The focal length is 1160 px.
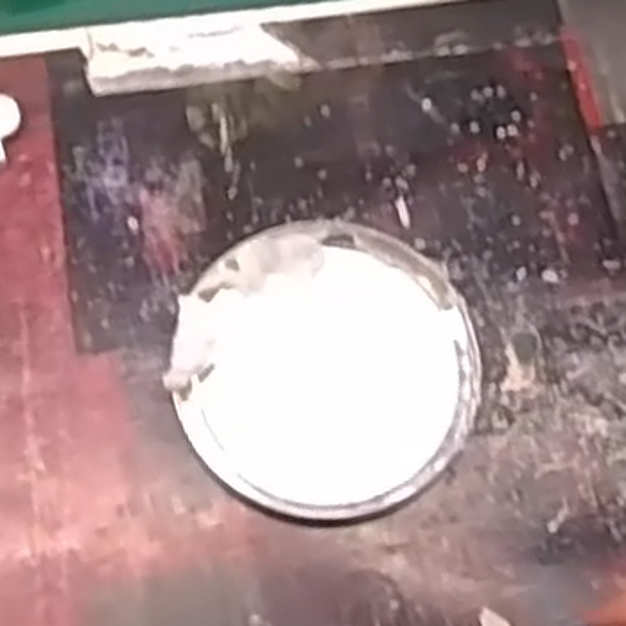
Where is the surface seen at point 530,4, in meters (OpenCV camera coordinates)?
(0.107, -0.153, 0.582)

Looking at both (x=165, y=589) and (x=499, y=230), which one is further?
(x=499, y=230)

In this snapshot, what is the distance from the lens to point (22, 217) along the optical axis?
528mm

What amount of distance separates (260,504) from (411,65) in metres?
0.226

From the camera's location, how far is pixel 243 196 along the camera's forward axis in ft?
1.769

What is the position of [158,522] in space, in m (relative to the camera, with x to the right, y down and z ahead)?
(-0.065, 0.088, 0.485)

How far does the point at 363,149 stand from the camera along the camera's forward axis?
550 mm

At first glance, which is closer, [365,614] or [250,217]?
[365,614]

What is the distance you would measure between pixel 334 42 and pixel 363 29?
1.6cm

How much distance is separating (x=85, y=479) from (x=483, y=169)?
0.231 m

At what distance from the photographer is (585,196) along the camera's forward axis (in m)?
0.549

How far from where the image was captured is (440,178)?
546 mm

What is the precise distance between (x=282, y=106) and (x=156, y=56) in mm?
68

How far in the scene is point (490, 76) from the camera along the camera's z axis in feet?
1.863

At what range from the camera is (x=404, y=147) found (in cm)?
55.0

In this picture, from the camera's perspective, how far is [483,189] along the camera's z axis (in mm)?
545

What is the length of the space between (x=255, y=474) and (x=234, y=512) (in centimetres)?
1.9

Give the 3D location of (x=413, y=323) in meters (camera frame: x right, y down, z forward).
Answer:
(0.044, 0.005, 0.522)

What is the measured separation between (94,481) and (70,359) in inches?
2.18

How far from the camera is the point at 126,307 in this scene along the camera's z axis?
1.691ft

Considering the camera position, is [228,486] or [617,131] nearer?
[228,486]
